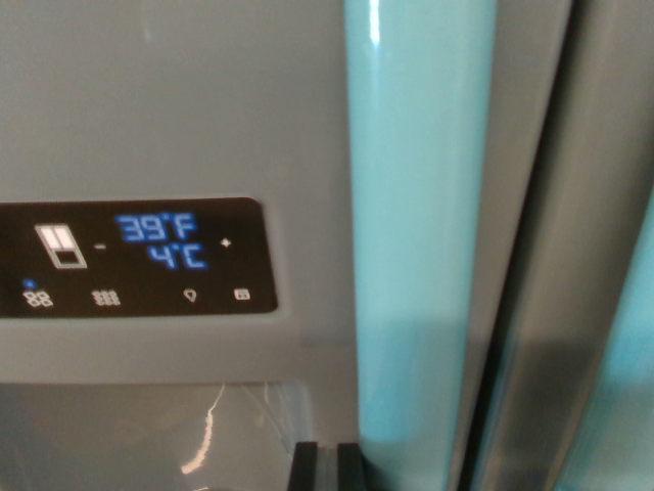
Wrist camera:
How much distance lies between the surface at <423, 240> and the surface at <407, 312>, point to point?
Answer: Straight line: 0.014 meters.
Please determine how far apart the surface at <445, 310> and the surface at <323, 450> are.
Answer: About 0.055 meters.
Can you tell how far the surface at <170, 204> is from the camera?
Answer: 0.140 meters.
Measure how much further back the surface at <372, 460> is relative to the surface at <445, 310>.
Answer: It's 0.022 meters farther away.
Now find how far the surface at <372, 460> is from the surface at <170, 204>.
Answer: About 0.071 meters, straight-line.
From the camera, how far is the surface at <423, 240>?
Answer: That's 0.103 meters.
